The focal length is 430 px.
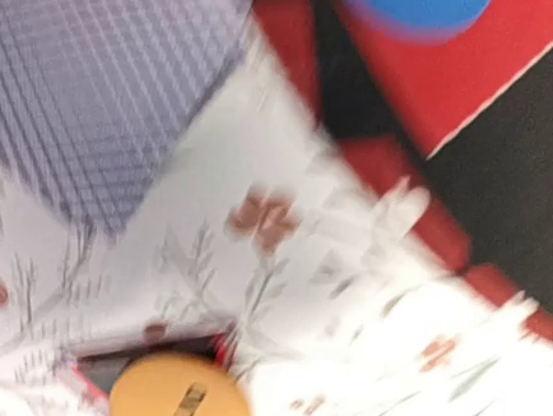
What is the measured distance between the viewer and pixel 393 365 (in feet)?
0.452

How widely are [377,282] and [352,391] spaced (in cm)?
4.2

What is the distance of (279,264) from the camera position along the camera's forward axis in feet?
0.418

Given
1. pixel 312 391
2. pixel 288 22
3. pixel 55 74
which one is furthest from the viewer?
pixel 312 391

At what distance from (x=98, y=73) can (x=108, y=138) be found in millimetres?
15

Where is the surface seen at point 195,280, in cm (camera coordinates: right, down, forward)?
(-2.4, 2.2, 12.8)

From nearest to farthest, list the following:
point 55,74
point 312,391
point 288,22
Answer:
point 55,74 < point 288,22 < point 312,391

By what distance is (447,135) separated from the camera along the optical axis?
0.117 m

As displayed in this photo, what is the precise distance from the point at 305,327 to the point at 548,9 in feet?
0.417

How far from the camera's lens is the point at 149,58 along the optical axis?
86mm

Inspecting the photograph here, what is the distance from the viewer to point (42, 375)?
0.136 meters

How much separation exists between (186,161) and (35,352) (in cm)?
9.1

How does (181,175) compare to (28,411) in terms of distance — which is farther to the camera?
(28,411)

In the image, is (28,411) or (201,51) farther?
(28,411)

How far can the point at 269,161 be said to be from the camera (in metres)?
0.120

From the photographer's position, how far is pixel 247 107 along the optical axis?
11.6 centimetres

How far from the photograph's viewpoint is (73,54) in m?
0.084

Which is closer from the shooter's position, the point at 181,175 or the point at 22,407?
the point at 181,175

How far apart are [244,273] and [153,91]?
0.203 feet

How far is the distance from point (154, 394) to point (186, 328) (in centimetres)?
2.4

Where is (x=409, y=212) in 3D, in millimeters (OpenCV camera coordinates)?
(39, 1, 122)

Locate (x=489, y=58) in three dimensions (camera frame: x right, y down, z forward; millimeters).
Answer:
(62, -44, 111)

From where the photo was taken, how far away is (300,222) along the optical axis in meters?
0.125
